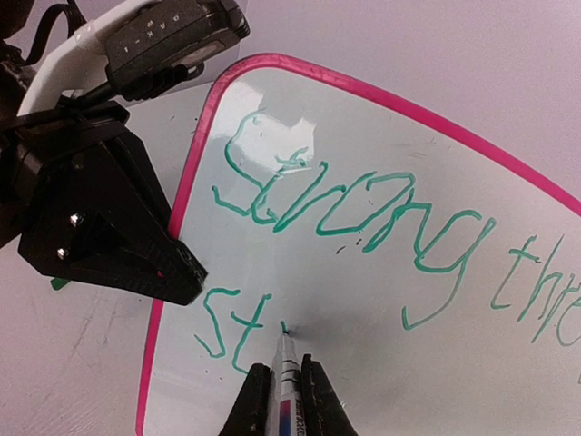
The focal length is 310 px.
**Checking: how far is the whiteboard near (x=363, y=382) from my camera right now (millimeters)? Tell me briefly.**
Maybe 139 mm.

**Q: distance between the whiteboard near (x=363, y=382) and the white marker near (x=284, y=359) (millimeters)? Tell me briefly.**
Roughly 67 mm.

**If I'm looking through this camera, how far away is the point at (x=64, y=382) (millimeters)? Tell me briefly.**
Close to 215 mm.

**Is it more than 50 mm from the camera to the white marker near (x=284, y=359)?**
Yep

